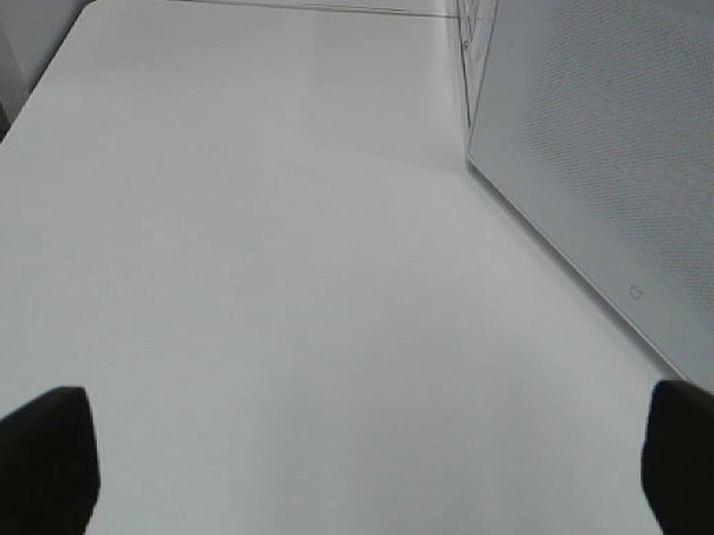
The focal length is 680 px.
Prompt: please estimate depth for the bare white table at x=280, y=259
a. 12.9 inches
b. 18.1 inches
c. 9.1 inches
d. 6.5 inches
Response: b

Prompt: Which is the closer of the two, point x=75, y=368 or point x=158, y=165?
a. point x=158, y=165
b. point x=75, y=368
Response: b

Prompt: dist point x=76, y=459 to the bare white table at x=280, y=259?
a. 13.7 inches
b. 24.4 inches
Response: a

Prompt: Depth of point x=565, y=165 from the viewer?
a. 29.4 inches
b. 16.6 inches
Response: b

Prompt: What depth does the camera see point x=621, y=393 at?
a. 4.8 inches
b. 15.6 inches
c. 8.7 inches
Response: b

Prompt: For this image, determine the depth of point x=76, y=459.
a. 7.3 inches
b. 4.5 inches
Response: b

